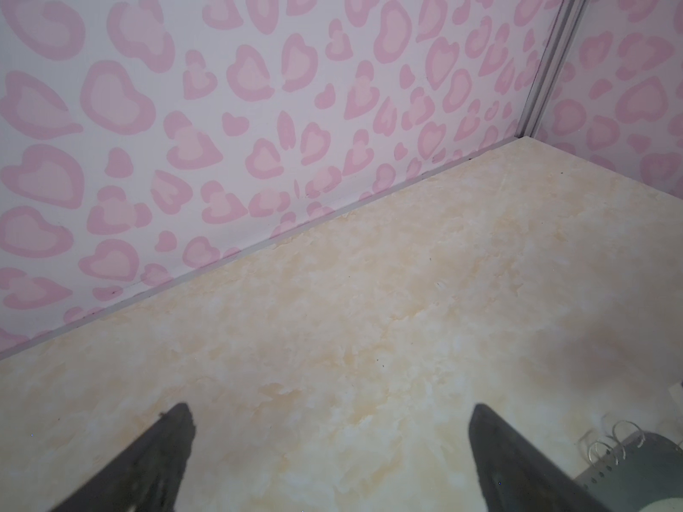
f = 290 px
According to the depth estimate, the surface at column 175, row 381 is 34.4 centimetres from the camera.
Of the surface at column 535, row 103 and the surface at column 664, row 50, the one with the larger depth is the surface at column 535, row 103.
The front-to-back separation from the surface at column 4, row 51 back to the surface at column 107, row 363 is 10.6 centimetres.
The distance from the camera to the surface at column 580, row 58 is 60.9 centimetres.
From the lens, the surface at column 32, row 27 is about 26.0 centimetres away.
